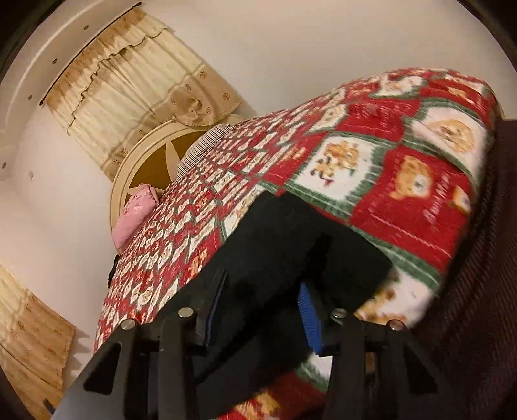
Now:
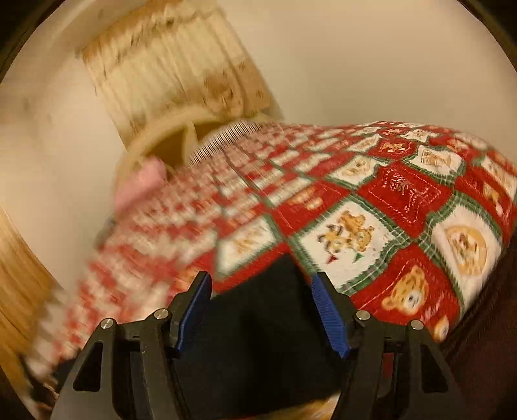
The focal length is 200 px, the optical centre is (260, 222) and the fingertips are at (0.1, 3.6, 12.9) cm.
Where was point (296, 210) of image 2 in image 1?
[284, 164]
